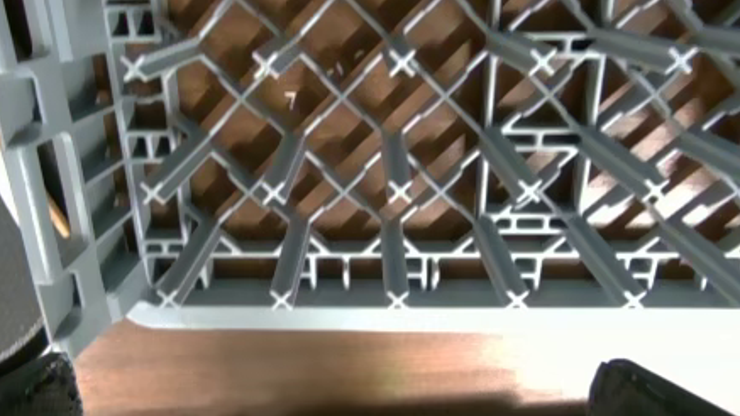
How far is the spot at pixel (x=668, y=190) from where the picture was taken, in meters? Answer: 0.330 m
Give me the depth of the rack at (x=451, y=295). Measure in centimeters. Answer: 33.7 cm
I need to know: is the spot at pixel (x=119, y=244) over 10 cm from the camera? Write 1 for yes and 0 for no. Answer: 1
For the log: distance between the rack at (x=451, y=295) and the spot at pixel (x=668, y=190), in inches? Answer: 5.5 in
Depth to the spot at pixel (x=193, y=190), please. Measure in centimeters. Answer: 33.0 cm
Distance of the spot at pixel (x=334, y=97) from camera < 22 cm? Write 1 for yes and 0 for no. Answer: 0
